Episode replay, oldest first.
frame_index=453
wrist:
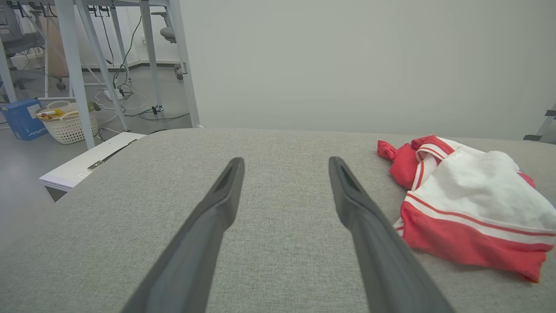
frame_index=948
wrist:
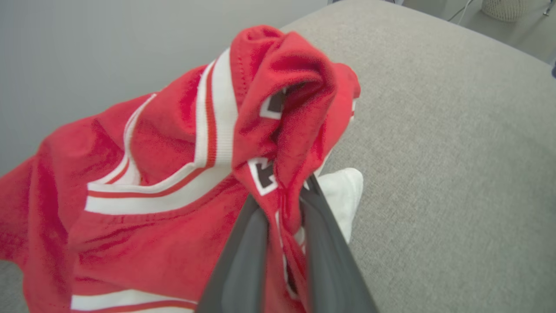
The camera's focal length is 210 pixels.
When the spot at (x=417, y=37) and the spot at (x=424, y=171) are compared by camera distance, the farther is the spot at (x=417, y=37).
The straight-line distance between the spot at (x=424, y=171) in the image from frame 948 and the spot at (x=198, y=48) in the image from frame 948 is 49.0 cm.
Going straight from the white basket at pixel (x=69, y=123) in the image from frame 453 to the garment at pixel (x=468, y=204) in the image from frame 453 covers 153.4 cm.
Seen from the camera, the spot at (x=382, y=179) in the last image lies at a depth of 17.7 cm.
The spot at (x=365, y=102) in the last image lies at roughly 23.3 cm from the camera.
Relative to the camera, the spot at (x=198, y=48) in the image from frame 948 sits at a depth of 47.4 cm.
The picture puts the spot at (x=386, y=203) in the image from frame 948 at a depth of 16.5 cm.
